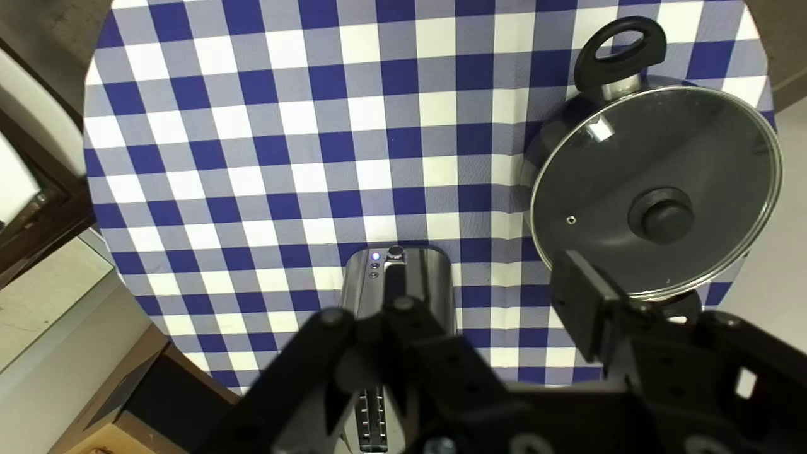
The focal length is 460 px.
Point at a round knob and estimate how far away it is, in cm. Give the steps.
Pixel: (668, 219)
Endpoints: (667, 200), (667, 243)
Size in pixels = 243 - 200 = 43 px
Real size: about 4.1 cm
Depth = focal length * real size / size in pixels = 460 * 4.1 / 43 = 43.9 cm
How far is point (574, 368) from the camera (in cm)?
72.6
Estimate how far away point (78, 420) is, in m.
1.088
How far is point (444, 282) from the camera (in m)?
0.580
